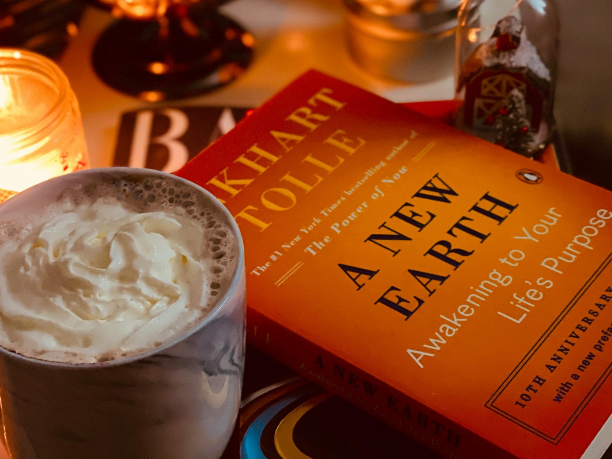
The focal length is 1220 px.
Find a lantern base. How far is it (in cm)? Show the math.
Pixel: (171, 55)
Opposite edges: (94, 63), (251, 48)
Apparent span = sqrt((251 - 94)^2 + (63 - 48)^2) = 158 px
Physical span: about 7.8 cm
Distance = focal length * physical span / apparent span = 1220 * 7.8 / 158 = 60.2 cm
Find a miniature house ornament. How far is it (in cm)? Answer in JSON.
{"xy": [506, 63], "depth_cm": 50.8}
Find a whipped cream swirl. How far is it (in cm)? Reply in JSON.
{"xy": [96, 283], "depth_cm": 37.6}
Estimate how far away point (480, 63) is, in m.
0.513
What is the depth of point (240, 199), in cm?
46.8
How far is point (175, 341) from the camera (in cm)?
36.4
